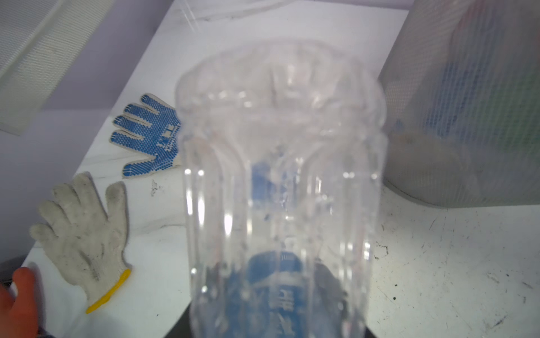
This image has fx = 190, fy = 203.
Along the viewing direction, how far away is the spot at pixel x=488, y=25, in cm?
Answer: 10.5 centimeters.
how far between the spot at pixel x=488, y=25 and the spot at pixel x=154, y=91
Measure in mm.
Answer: 478 millimeters.
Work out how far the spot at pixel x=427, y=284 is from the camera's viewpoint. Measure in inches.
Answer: 9.8 inches.
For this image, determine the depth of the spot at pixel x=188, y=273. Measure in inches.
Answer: 11.4 inches.
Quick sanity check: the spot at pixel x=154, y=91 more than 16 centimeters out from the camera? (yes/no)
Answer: Yes.
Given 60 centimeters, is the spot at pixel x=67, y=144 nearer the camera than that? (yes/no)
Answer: Yes.
